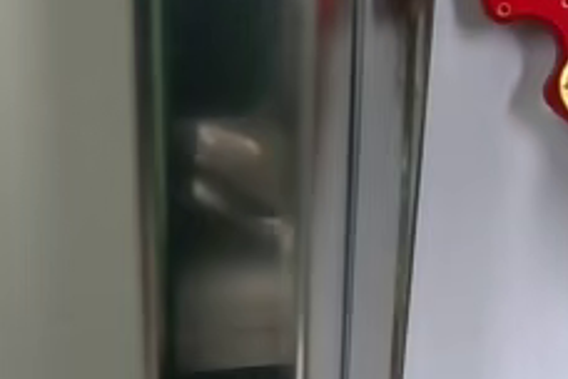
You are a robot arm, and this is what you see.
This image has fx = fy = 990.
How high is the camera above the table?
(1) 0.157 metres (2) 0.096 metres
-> (2) 0.096 metres
